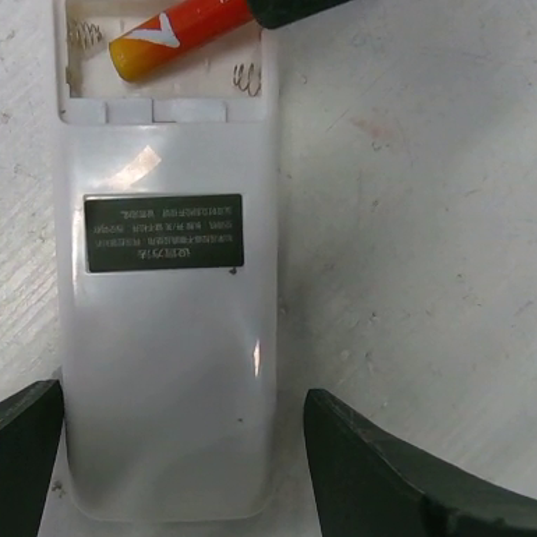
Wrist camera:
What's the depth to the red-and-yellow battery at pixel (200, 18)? Depth: 4.8 inches.
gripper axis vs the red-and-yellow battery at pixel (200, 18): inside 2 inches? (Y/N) N
